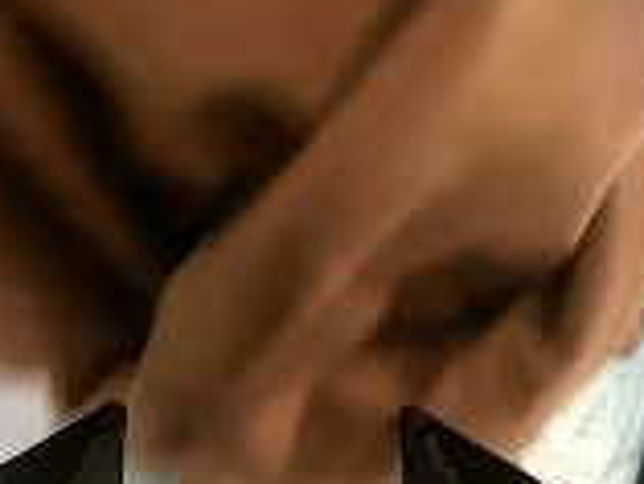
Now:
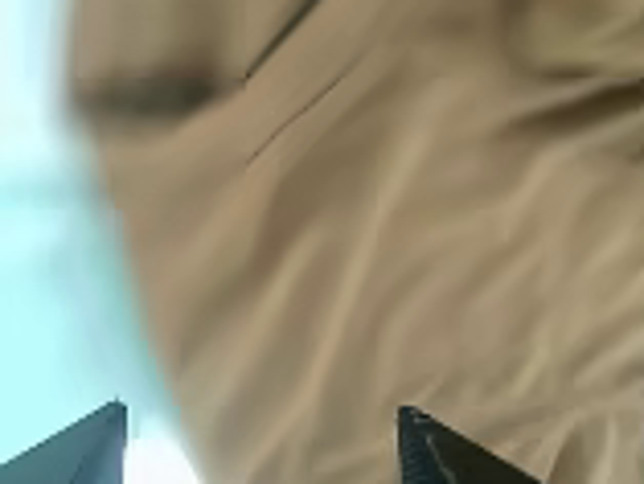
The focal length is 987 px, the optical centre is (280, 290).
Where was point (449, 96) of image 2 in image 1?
out of view
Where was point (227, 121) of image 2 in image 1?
out of view
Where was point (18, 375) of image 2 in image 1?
out of view
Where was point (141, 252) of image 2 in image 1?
out of view
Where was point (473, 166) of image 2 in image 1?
out of view
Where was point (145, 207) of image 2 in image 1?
out of view
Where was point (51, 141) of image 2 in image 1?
out of view
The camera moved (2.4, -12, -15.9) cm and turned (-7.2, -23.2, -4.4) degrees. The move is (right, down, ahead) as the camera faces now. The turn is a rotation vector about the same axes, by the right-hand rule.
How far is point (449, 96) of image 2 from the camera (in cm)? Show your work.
In image 1: out of view, so can't triangulate
Estimated depth ≈ 33.1 cm
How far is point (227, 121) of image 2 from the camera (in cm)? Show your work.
In image 1: out of view, so can't triangulate
Estimated depth ≈ 29.5 cm
